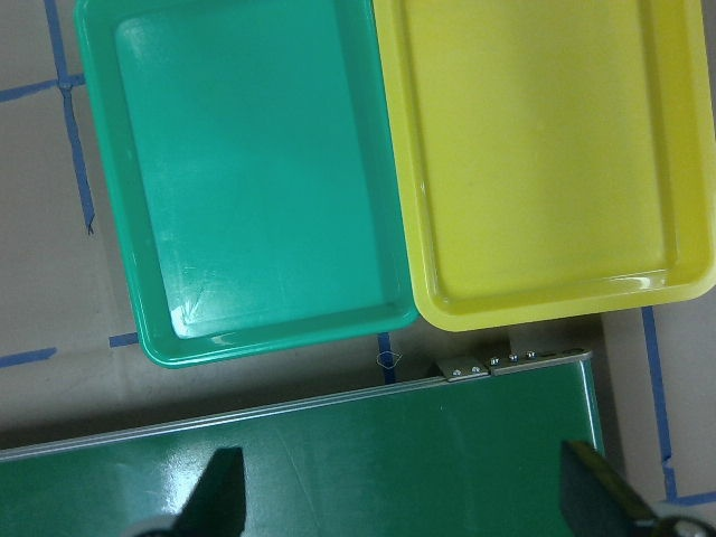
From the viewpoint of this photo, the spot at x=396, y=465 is 41 cm away.
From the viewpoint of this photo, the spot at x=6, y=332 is 48 cm away.
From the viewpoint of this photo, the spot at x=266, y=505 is 41 cm away.
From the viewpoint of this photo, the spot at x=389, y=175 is 44 cm away.
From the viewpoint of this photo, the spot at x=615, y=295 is 44 cm away.
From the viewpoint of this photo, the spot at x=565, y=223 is 46 cm away.
